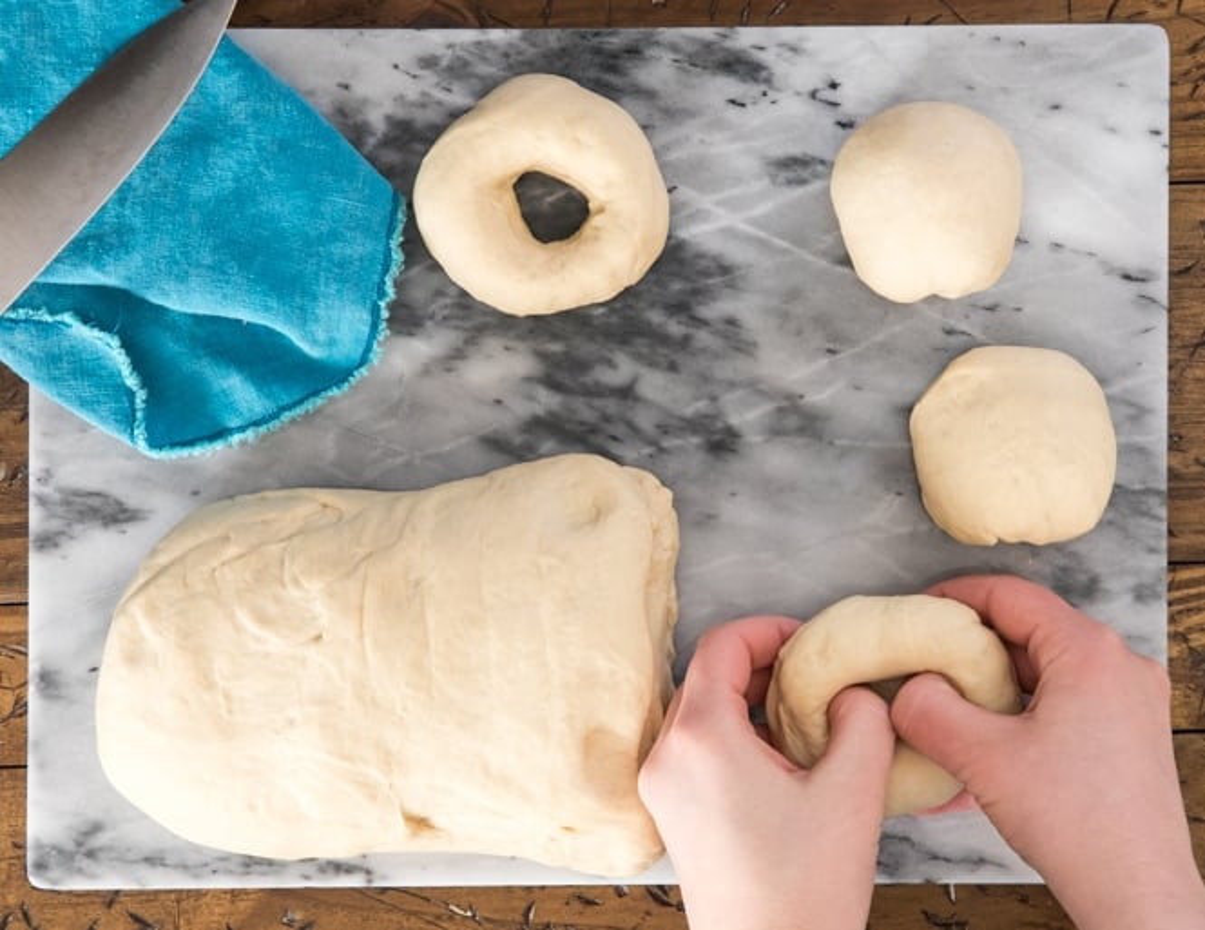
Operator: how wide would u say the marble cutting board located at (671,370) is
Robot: About 17.5 inches.
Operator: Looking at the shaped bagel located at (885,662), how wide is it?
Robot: Looks like 3.3 inches.
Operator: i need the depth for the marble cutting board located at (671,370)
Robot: Its depth is about 27.4 inches.
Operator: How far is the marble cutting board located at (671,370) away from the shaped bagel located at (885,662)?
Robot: 5.3 inches or so.
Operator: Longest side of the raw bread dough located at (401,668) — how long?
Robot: It comes to about 7.6 inches.
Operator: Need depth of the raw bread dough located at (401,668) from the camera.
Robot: Roughly 25.0 inches from the viewpoint.
